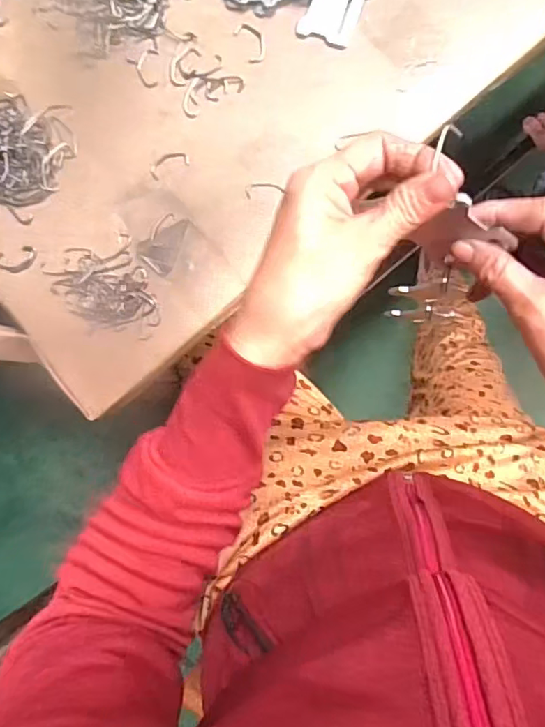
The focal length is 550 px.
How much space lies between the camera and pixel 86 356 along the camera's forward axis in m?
0.46

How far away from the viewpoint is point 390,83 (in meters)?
0.43

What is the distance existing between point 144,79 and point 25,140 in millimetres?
113

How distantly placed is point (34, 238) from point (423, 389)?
469 millimetres

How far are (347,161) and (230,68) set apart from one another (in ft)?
0.84

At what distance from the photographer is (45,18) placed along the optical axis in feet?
1.54

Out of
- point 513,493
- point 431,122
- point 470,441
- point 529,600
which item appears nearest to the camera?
point 529,600

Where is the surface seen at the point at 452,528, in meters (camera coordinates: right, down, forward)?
(0.124, 0.113, 0.386)

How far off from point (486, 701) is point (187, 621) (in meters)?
0.18

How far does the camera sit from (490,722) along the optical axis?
208 millimetres

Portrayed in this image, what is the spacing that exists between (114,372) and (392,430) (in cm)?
26.2

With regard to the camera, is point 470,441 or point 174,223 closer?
point 174,223

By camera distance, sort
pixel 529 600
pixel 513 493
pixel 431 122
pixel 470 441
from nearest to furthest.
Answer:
1. pixel 529 600
2. pixel 431 122
3. pixel 513 493
4. pixel 470 441

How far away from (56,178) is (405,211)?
0.34 m

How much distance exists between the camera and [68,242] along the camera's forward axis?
460 mm

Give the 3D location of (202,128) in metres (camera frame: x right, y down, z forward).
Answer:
(-0.058, -0.195, 0.445)

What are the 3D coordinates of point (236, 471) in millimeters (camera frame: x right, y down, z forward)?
(-19, 58, 302)

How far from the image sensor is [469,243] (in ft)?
0.89

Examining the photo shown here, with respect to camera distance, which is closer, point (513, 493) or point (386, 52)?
point (386, 52)

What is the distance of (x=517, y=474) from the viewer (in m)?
0.49

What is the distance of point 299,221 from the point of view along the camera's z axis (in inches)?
9.66

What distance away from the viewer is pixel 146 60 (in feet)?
1.48

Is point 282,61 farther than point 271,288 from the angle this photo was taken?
Yes
